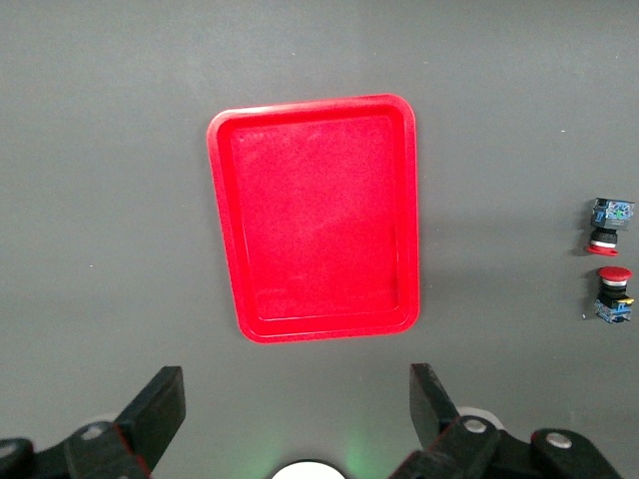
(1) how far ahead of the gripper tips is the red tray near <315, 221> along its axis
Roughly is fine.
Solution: Roughly 0.39 metres.
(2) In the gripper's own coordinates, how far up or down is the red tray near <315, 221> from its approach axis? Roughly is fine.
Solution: Up: 0.06 metres.
